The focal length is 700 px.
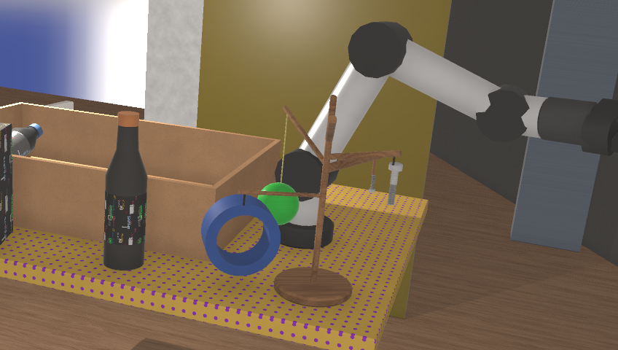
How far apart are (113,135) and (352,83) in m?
0.636

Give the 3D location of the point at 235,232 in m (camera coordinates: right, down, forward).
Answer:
(-0.128, 0.099, 1.217)

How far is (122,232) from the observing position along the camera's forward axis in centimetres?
102.7

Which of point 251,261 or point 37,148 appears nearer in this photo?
point 251,261

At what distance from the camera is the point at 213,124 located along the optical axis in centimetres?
265.4

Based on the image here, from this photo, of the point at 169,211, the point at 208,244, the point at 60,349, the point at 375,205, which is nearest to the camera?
the point at 208,244

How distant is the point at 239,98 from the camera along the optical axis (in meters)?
2.603

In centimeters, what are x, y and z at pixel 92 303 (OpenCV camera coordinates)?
(-77.1, 45.9, 251.2)

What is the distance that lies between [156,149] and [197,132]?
0.102m

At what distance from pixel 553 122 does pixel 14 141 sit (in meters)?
0.992

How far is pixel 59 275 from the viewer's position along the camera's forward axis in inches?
40.11

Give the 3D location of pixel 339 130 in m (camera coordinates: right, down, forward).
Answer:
(0.050, -0.073, 1.153)

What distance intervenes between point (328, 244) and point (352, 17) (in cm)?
137.4

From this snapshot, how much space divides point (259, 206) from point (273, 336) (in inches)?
7.00

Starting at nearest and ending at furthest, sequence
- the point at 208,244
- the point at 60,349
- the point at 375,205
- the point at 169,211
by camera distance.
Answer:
the point at 208,244 → the point at 169,211 → the point at 375,205 → the point at 60,349

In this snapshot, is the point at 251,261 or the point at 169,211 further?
the point at 169,211

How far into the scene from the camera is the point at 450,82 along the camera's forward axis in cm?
112.2

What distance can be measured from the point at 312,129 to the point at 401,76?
17.3 cm

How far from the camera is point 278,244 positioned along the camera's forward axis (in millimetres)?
1004

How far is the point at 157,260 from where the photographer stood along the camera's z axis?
3.578 ft

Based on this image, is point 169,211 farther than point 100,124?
No

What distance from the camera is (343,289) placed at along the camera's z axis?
102.3cm

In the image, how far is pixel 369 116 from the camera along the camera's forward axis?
2492 mm
